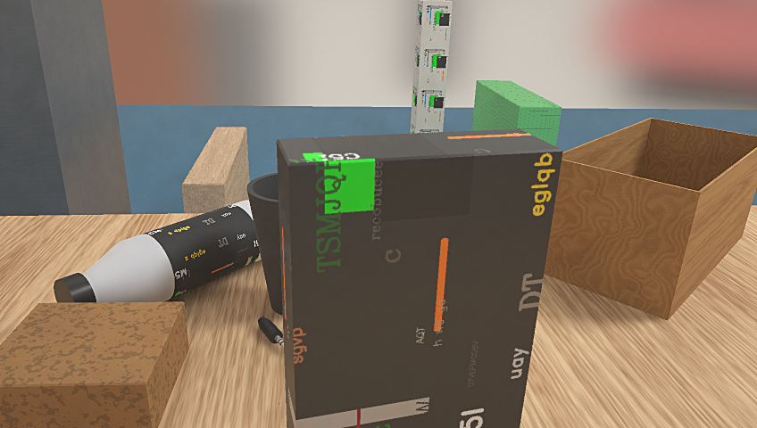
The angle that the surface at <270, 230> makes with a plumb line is 8 degrees.
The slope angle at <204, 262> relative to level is 84 degrees.
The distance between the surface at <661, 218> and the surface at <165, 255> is 13.8 inches.
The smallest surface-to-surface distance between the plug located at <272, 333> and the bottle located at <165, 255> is 2.4 inches.
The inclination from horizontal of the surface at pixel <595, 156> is 90 degrees.
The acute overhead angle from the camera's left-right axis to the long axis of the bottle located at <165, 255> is 52 degrees.
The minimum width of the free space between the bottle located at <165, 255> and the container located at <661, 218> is 8.6 inches.
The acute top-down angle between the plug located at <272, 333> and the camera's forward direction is 35 degrees.
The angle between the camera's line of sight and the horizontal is 22 degrees.
